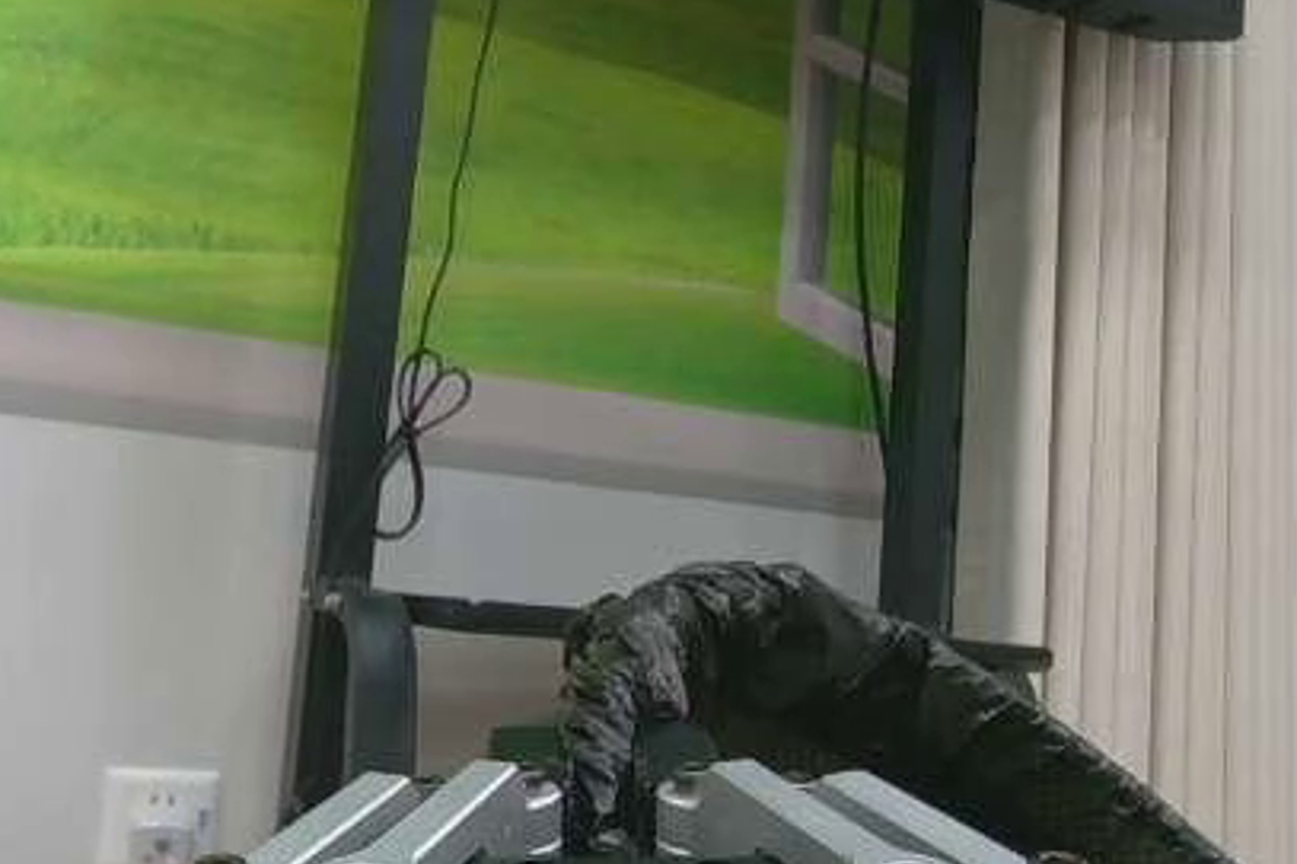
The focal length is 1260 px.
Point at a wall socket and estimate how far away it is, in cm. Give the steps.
Location: (138, 795)
Edges: (99, 823), (213, 828)
Span in the image = √((213 - 99)² + (828 - 823)²) = 114 px
Actual span ≈ 8.3 cm
Depth = focal length × actual span / span in the image = 1260 × 8.3 / 114 = 91.7 cm
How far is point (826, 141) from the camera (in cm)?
122.2
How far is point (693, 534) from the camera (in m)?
1.142
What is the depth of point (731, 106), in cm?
118.3
